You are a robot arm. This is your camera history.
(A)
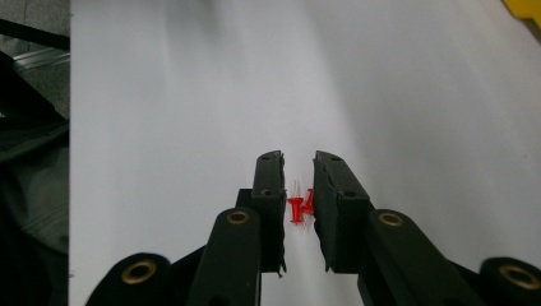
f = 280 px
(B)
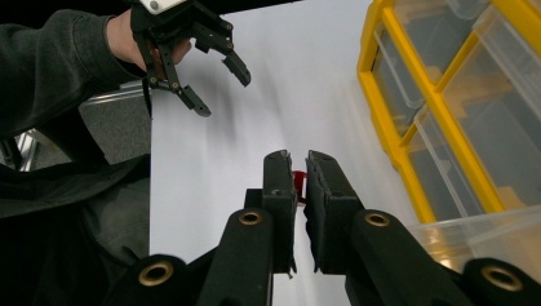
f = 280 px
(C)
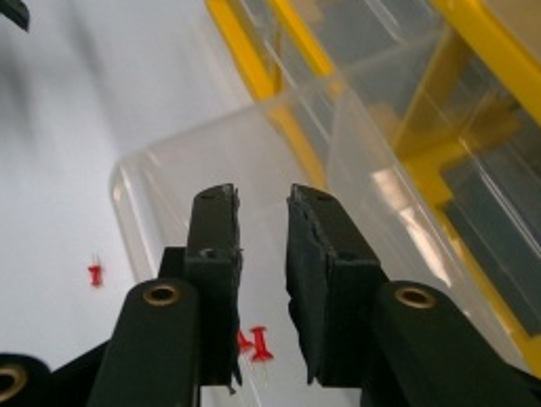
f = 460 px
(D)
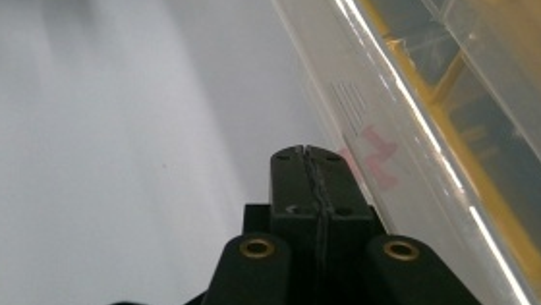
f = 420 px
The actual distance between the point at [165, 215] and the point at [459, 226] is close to 18.5 cm.
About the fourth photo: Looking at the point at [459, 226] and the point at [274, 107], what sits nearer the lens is the point at [459, 226].
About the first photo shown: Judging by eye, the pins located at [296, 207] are 15.2 cm from the camera.
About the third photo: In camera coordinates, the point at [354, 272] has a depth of 7.7 cm.
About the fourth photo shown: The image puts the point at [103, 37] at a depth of 33.5 cm.
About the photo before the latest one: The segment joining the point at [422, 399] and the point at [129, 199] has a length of 9.7 cm.
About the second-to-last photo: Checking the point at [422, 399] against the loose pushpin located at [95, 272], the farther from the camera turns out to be the loose pushpin located at [95, 272].
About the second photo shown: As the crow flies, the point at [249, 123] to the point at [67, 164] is 37.1 cm.
